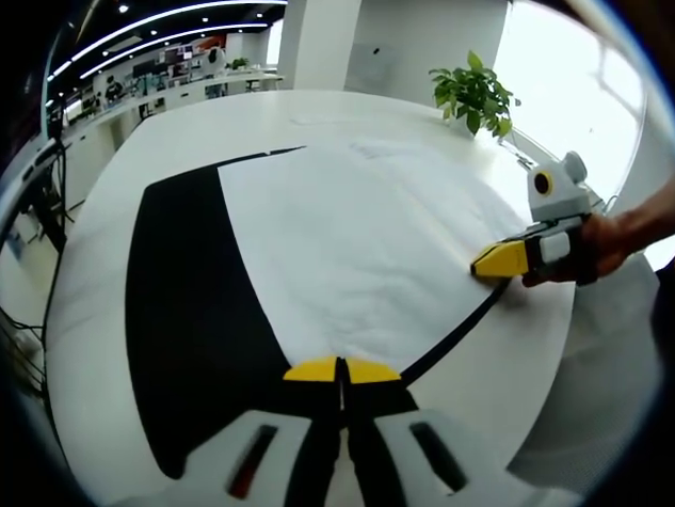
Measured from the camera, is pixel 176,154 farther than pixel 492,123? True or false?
False

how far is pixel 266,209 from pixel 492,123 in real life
Approx. 1.003m

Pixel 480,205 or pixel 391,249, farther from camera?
Pixel 480,205

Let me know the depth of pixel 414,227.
Approx. 0.207m

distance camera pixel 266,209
Approx. 0.201m

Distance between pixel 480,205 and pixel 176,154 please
Approx. 0.483m

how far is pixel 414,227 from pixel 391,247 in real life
Approx. 0.040m

